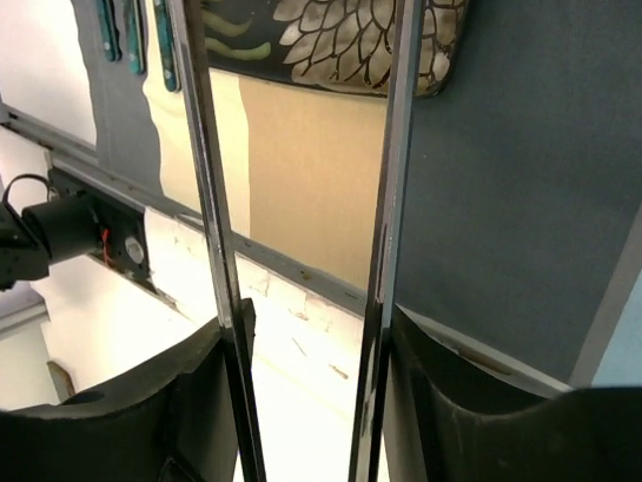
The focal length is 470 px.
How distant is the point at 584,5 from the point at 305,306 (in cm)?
23.1

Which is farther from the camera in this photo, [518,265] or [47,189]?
[47,189]

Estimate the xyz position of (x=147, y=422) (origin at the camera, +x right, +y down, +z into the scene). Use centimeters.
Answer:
(-2.5, 2.6, 6.7)

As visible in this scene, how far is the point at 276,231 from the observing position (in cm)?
31.6

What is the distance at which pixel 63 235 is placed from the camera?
0.45 metres

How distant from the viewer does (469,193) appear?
0.701 ft

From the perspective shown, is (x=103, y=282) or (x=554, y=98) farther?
(x=103, y=282)

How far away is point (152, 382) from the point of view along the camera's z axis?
8.1 cm

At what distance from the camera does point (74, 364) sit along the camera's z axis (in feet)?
2.53

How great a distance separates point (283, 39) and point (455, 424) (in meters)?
0.23

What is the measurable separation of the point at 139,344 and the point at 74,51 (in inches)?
13.08

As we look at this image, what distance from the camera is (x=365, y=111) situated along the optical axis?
0.764ft

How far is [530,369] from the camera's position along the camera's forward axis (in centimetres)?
22.4

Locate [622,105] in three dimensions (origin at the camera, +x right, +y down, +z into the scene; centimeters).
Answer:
(10.8, -4.8, 16.3)

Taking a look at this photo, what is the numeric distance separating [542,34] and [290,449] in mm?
369

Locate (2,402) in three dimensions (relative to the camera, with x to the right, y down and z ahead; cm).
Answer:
(-55.2, 28.0, 80.6)

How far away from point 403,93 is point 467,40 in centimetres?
10.9

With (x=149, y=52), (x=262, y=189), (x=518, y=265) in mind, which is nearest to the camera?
(x=518, y=265)

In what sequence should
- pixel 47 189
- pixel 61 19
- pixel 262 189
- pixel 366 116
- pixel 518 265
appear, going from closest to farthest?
pixel 518 265, pixel 366 116, pixel 262 189, pixel 61 19, pixel 47 189

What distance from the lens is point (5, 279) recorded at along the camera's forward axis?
0.42 meters

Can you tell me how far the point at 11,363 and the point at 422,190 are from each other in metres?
0.83

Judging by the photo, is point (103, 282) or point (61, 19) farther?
point (103, 282)

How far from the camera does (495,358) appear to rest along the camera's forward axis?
0.23 m
